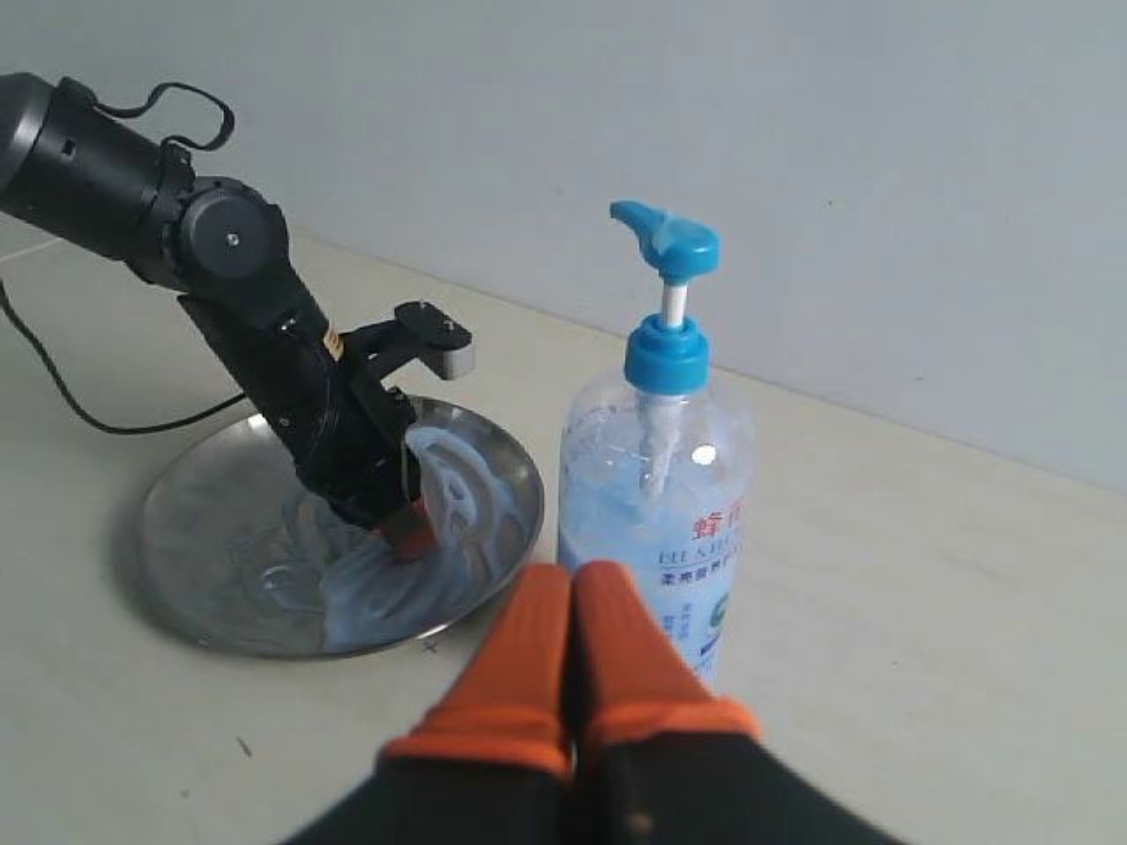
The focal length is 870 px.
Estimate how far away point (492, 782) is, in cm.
6.9
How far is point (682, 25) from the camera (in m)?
0.65
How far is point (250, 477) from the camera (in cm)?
62.1
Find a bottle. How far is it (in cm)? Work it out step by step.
Location: (655, 449)
Edge pixels: (566, 425), (750, 455)
Size in pixels = √((750 − 566)² + (455 − 425)²) = 186 px
Physical size ≈ 8.5 cm
Distance = focal length × physical size ÷ size in pixels = 870 × 8.5 ÷ 186 = 39.8 cm
